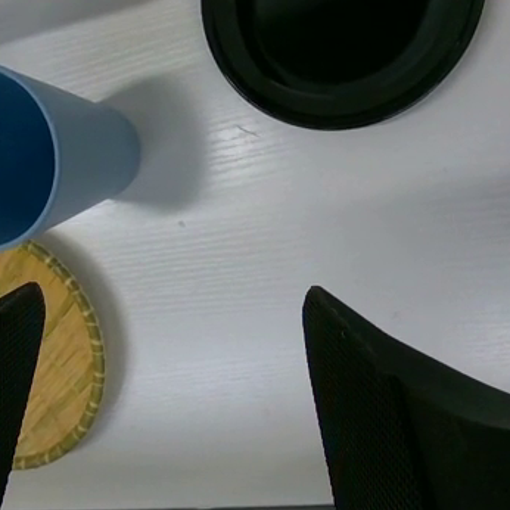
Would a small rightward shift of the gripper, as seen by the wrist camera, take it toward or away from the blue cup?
away from
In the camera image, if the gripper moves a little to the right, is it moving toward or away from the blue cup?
away from
